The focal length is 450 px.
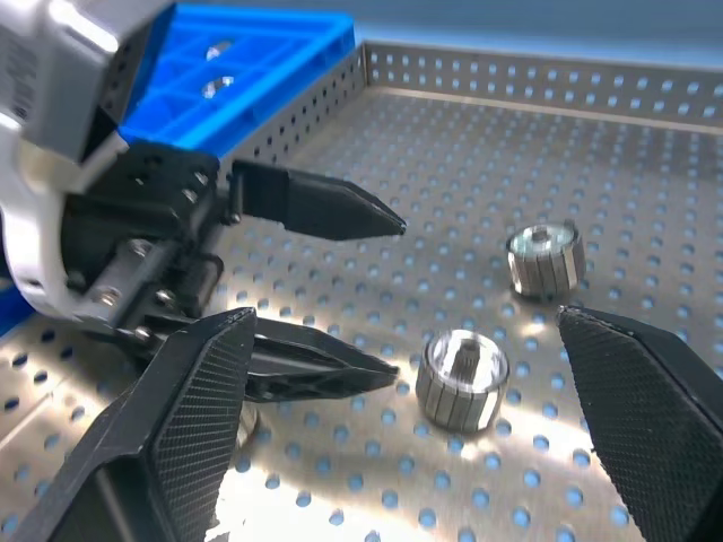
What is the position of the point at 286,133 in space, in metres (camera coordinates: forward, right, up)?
(0.370, -0.058, 0.114)

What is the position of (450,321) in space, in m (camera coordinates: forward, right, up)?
(0.243, 0.051, -0.028)

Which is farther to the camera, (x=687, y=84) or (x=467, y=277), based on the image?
(x=687, y=84)

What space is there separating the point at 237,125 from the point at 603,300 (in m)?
0.27

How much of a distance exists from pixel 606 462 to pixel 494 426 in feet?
0.39

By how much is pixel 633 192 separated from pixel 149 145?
301 millimetres

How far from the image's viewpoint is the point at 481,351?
195mm

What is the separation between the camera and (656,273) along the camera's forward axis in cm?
25.1

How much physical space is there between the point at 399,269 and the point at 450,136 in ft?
0.55

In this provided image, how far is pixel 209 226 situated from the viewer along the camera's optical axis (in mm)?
166

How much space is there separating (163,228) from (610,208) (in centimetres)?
27.8

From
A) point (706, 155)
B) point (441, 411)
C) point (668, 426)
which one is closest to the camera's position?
point (668, 426)

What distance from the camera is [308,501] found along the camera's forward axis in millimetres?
183

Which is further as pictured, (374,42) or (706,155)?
(374,42)

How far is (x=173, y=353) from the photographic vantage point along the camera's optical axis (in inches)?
2.91

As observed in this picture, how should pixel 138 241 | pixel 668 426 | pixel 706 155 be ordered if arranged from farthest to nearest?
pixel 706 155
pixel 138 241
pixel 668 426

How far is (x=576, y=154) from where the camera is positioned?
0.34 metres

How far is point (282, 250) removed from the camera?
302 mm

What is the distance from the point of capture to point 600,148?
0.35 metres

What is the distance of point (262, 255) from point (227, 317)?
0.21 metres

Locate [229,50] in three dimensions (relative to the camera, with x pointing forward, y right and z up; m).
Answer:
(0.438, -0.125, 0.218)

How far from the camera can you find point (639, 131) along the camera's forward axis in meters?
0.36

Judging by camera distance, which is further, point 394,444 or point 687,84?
point 687,84
